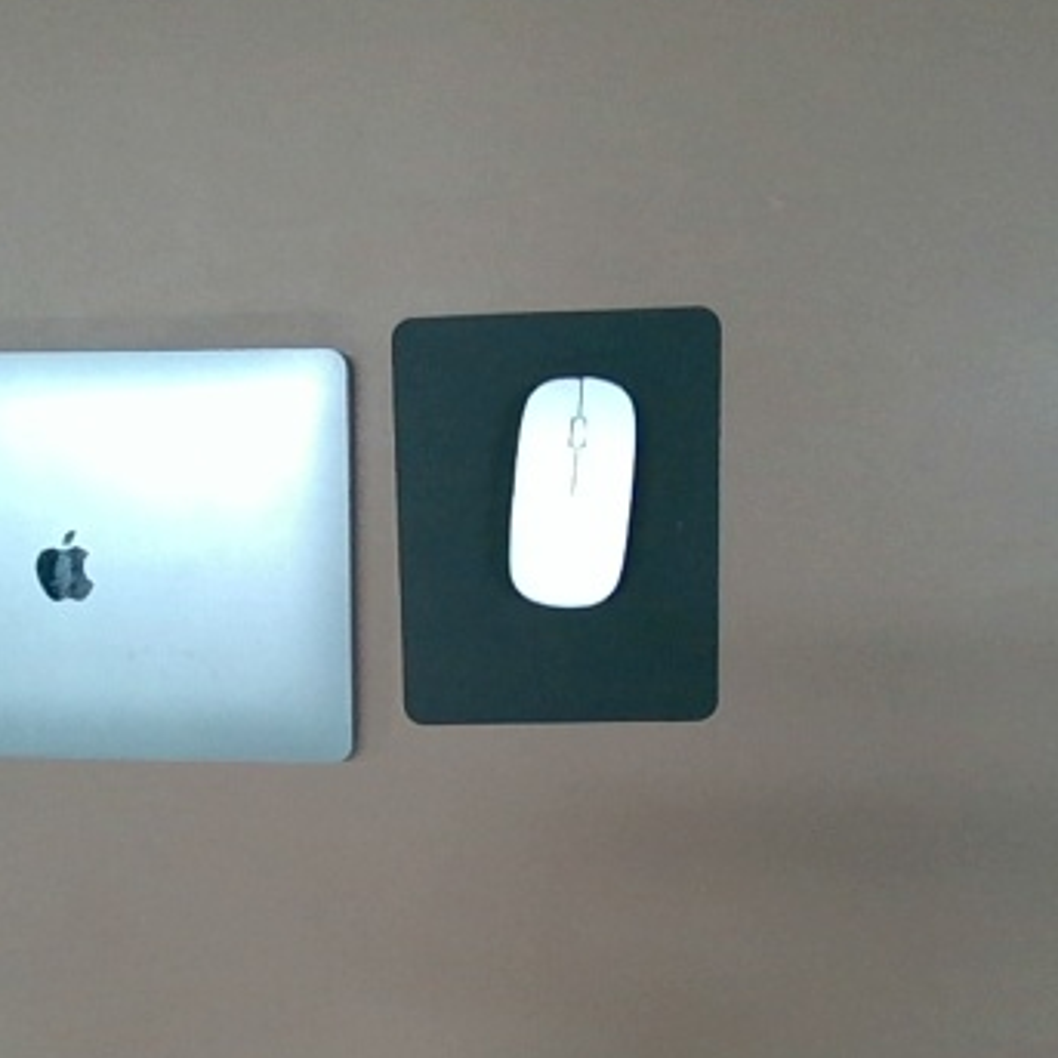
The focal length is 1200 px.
<question>Shooting from very close at one fixed distance, which of the silver laptop or the white mouse would need more photos stitched together to cover all of it?</question>
<answer>the silver laptop</answer>
<question>If the robot pushed the white mouse sideways toward the silver laptop, would it push to the left or right, as seen by the camera?</question>
<answer>left</answer>
<question>Which of the white mouse or the silver laptop would a compact lightbox less easily hold for photographing?</question>
<answer>the silver laptop</answer>
<question>Taking error as where the robot ended minus where it should be, in image x increasing rightward: if it should be at the white mouse but ended at the silver laptop, is the error positive or negative?</question>
<answer>negative</answer>
